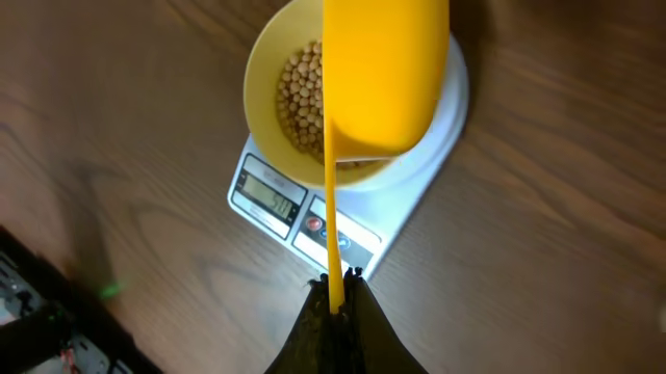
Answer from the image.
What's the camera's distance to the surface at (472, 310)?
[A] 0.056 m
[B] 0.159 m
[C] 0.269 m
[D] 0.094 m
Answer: C
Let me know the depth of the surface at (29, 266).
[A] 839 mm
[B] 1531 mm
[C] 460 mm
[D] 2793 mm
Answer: C
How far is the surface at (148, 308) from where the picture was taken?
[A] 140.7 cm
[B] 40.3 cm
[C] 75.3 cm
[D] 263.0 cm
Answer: B
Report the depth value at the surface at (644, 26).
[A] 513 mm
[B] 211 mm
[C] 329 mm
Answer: B
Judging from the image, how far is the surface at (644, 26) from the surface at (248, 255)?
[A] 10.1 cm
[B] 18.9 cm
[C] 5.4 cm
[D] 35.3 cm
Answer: D
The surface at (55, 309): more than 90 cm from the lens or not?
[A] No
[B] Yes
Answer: A
